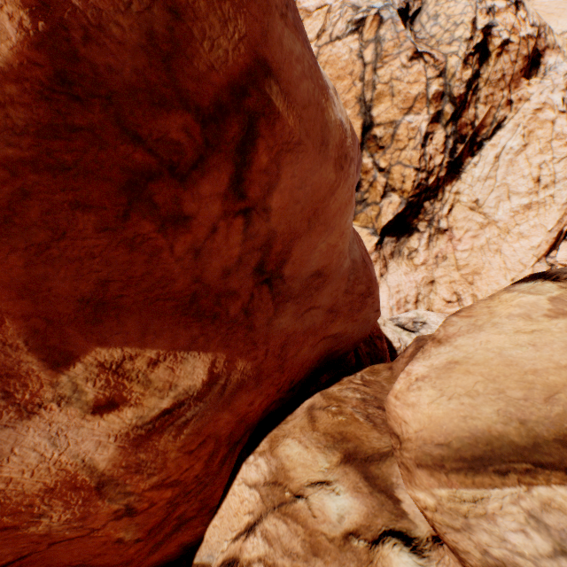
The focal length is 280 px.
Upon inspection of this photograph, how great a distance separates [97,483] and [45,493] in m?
0.57

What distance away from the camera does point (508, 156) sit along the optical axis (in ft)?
72.4

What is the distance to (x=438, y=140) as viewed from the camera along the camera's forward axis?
20.8 meters

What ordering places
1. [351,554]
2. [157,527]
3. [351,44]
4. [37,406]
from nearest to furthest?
[37,406] → [351,554] → [157,527] → [351,44]

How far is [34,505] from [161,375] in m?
2.10

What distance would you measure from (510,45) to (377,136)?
32.7ft

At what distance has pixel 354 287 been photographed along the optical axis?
7.75m

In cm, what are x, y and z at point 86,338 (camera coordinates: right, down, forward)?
(-238, 67, 343)

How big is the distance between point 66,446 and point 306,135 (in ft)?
16.6

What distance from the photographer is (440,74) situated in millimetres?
19219

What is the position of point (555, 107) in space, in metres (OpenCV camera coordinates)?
(20.43, -13.19, 21.27)

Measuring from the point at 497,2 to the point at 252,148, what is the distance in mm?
26534

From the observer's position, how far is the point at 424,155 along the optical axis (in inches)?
819

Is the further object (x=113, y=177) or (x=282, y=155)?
(x=282, y=155)

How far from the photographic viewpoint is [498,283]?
910 inches

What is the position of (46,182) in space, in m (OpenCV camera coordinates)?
(-2.01, -0.85, 2.41)

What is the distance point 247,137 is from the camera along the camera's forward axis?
10.6ft

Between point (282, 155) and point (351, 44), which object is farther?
point (351, 44)

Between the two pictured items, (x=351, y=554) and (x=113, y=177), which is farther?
(x=351, y=554)

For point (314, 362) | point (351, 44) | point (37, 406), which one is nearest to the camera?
point (37, 406)

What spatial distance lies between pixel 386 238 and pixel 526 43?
1566cm

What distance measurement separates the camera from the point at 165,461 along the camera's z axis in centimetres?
456

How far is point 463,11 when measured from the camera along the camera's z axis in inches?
720
